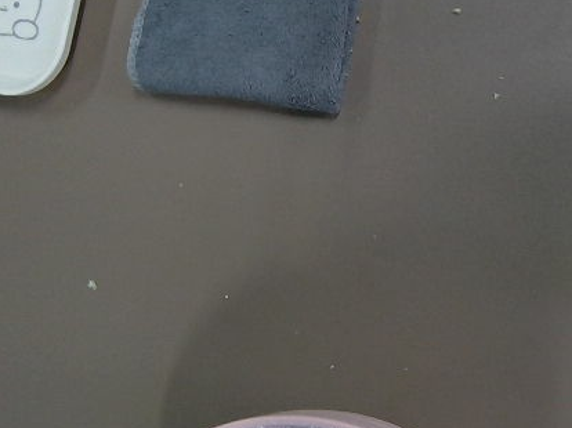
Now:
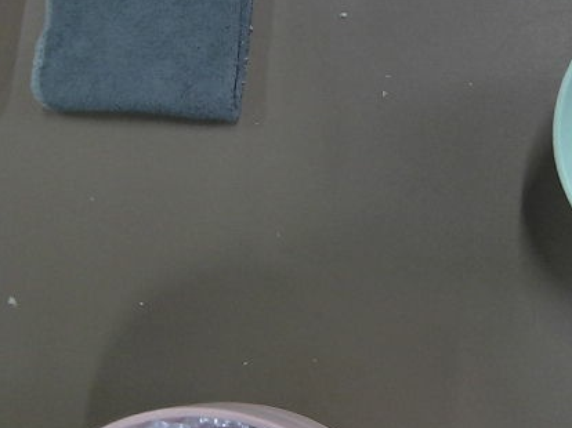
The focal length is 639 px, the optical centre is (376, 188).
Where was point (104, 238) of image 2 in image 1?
[191, 226]
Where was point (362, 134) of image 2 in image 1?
[470, 137]
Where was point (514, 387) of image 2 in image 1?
out of view
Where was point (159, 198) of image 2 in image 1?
[251, 189]
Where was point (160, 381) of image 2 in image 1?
[242, 378]
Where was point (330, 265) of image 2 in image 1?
[428, 271]
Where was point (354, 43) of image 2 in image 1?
[467, 41]
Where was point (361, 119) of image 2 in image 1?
[470, 121]
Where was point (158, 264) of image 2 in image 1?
[246, 257]
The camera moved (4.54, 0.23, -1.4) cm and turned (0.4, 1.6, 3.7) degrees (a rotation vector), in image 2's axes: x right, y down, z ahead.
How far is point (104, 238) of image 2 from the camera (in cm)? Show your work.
Match in image 1: (191, 226)
Lens distortion: small
With the camera's turn undone = (191, 226) rotated by (-0.4, -1.6, -3.7) degrees = (174, 243)
Disparity in x = 174 − 104 = 70 px
Pixels from centre = 174 − 376 = -202 px
Depth = (focal length × move right − pixels from centre × move ahead) / disparity = (639 × 4.54 − (-202) × (-1.4)) / 70 = (2901.06 − 282.8) / 70 = 2618.26 / 70 = 37.4 cm
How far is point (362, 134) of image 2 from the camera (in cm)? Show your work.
Match in image 1: (470, 137)
Lens distortion: small
With the camera's turn undone = (470, 137) rotated by (-0.4, -1.6, -3.7) degrees = (448, 136)
Disparity in x = 448 − 362 = 86 px
Pixels from centre = 448 − 376 = 72 px
Depth = (focal length × move right − pixels from centre × move ahead) / disparity = (639 × 4.54 − 72 × (-1.4)) / 86 = (2901.06 − (-100.8)) / 86 = 3001.86 / 86 = 34.9 cm
